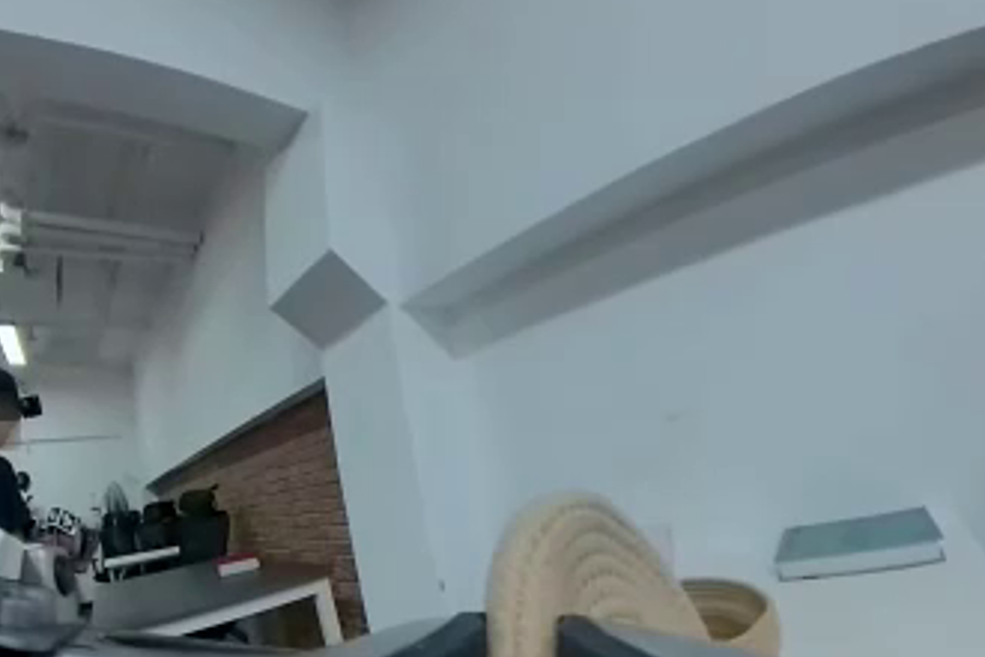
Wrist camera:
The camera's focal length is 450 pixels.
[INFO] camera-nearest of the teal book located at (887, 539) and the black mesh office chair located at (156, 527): the teal book
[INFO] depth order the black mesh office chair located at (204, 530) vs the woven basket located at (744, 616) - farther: the black mesh office chair
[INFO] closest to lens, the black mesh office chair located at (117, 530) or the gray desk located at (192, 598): the gray desk
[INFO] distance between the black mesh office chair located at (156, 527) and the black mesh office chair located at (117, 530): 1193 mm
